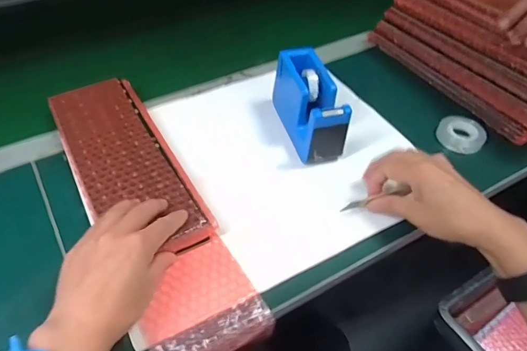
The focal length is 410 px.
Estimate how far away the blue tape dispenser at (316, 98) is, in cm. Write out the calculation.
Opposite edges: (283, 50), (337, 158)
Actual span ≈ 14.7 cm
Span in pixels = √((337 - 283)² + (158 - 50)²) = 121 px
Depth = focal length × actual span / span in pixels = 410 × 14.7 / 121 = 49.8 cm
